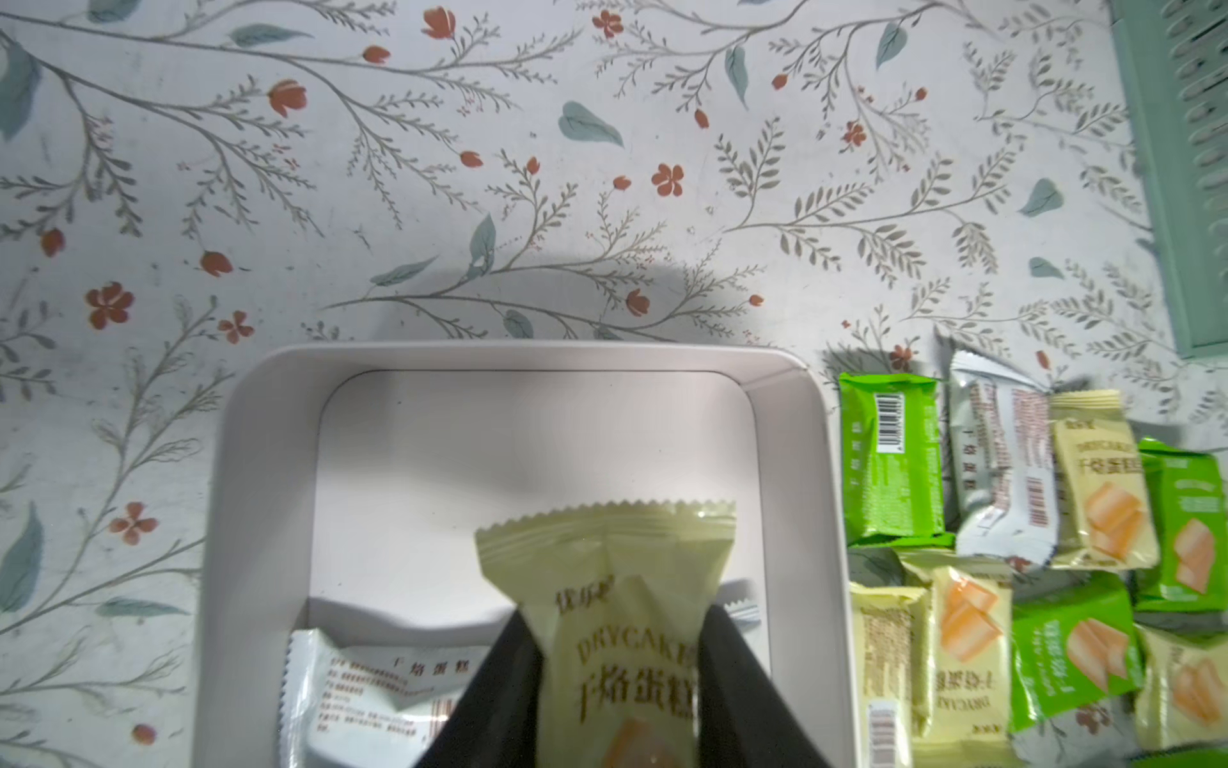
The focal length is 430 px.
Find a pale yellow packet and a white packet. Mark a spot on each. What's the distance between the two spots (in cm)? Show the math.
Pale yellow packet: pixel (1106, 539), depth ≈ 20.0 cm
White packet: pixel (999, 404), depth ≈ 19.9 cm
Offset in the image plane ≈ 7.8 cm
Depth offset = 20.0 − 19.9 = 0.1 cm
Straight-line distance = √(offset in the image plane² + depth offset²) = √(7.8² + 0.1²) = 7.8 cm
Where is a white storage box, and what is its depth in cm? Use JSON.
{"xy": [385, 446], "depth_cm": 17.4}
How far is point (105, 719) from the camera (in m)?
0.151
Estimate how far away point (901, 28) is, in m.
0.241
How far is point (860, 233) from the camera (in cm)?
22.1
